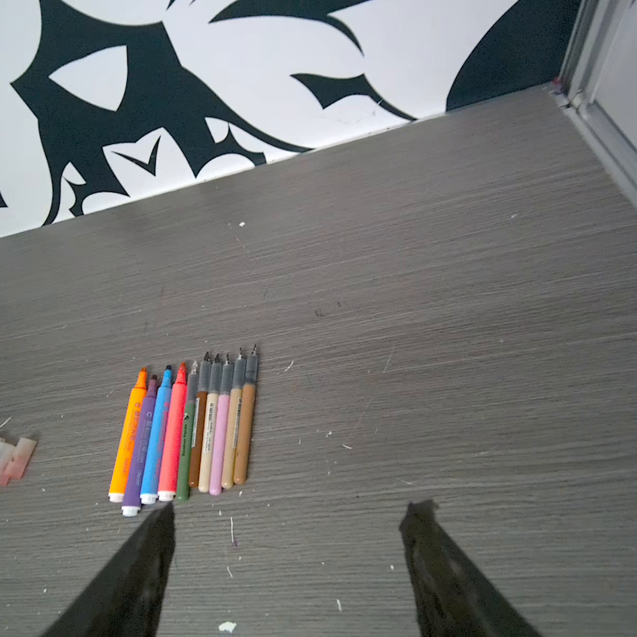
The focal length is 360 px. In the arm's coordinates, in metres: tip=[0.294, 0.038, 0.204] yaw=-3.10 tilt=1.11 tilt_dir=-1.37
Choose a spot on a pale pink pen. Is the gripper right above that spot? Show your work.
Pale pink pen: at (229, 368)
Going straight down, the gripper lands at: (375, 564)
Error right in the image ≈ -0.121 m
Error up in the image ≈ 0.157 m
Image right, in the arm's axes = (cos(yaw), sin(yaw)) = (cos(-3.10), sin(-3.10)) = (-0.999, -0.042)
Image up, in the arm's axes = (-sin(yaw), cos(yaw)) = (0.042, -0.999)
Move = error right · image right + error up · image up = -0.121 · (-0.999, -0.042) + 0.157 · (0.042, -0.999) = (0.127, -0.152) m
New position = tip + move = (0.294, 0.038) + (0.127, -0.152) = (0.421, -0.114) m
Length of the move = √(0.127² + (-0.152)²) = 0.198 m
Lined up (within 0.02 m)? 0.198 ≥ 0.02, so no
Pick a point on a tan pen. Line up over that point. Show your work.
Tan pen: at (247, 405)
Going straight down, the gripper lands at: (375, 564)
Error right in the image ≈ -0.099 m
Error up in the image ≈ 0.118 m
Image right, in the arm's axes = (cos(yaw), sin(yaw)) = (cos(-3.10), sin(-3.10)) = (-0.999, -0.042)
Image up, in the arm's axes = (-sin(yaw), cos(yaw)) = (0.042, -0.999)
Move = error right · image right + error up · image up = -0.099 · (-0.999, -0.042) + 0.118 · (0.042, -0.999) = (0.104, -0.114) m
New position = tip + move = (0.294, 0.038) + (0.104, -0.114) = (0.398, -0.076) m
Length of the move = √(0.104² + (-0.114)²) = 0.154 m
Already lined up (within 0.02 m)? 0.154 ≥ 0.02, so no
